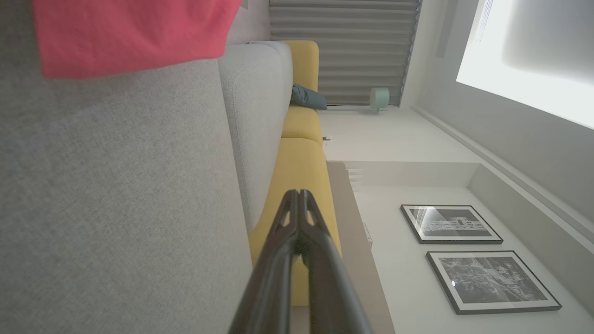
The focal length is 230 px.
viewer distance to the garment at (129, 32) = 4.1 inches
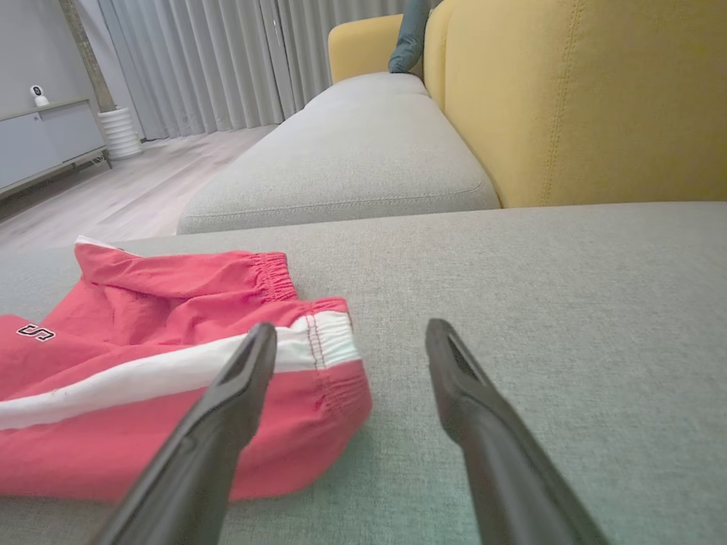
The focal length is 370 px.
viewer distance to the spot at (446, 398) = 3.3 inches
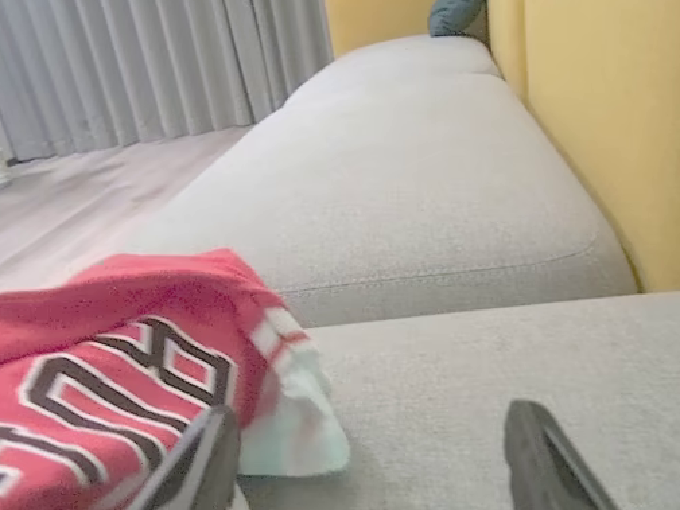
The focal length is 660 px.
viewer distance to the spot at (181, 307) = 9.0 inches
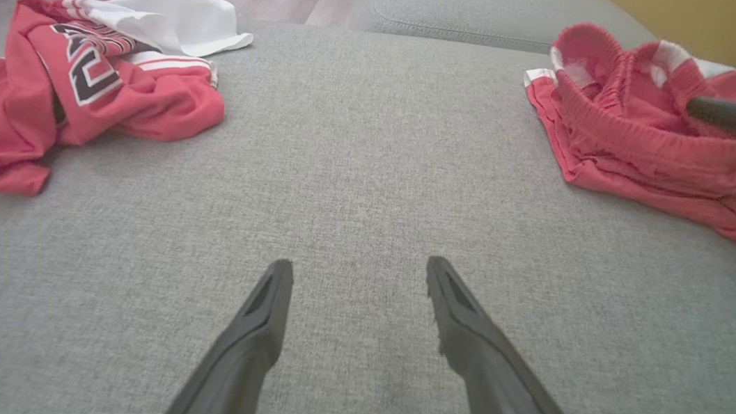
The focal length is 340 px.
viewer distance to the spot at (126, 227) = 6.3 inches
